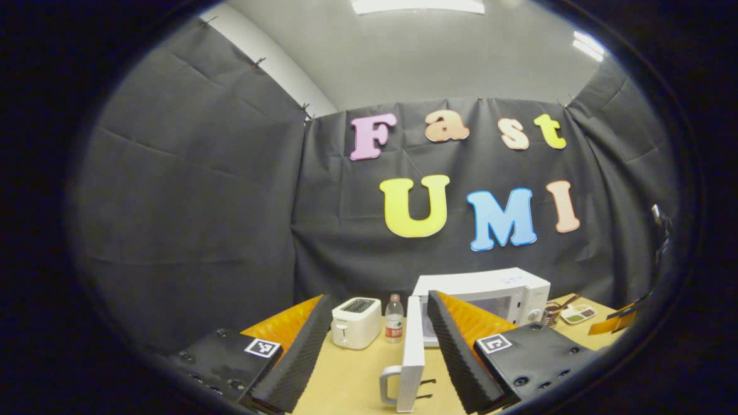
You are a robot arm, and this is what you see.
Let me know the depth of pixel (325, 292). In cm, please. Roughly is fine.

98 centimetres

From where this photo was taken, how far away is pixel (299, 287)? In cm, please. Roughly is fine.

100 centimetres

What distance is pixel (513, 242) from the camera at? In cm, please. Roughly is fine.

78 centimetres

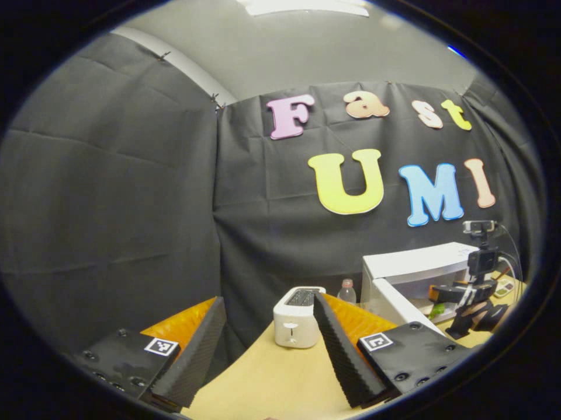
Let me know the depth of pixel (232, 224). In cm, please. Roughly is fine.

88 centimetres

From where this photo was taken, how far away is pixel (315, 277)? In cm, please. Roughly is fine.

77 centimetres

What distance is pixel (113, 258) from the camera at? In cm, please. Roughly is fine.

38 centimetres

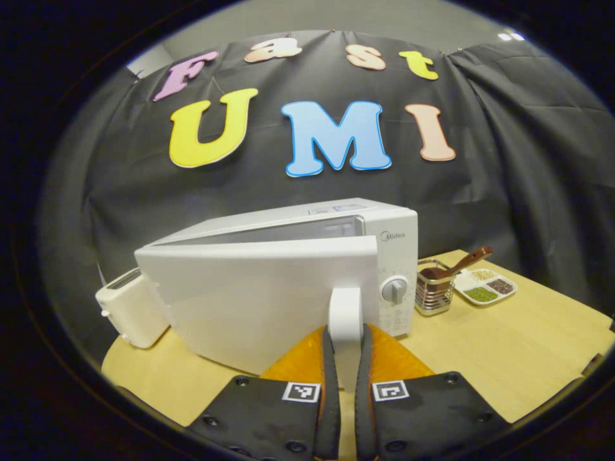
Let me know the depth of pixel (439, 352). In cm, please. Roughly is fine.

24 centimetres

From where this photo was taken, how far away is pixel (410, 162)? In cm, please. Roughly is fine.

65 centimetres

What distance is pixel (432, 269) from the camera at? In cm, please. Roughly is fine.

37 centimetres

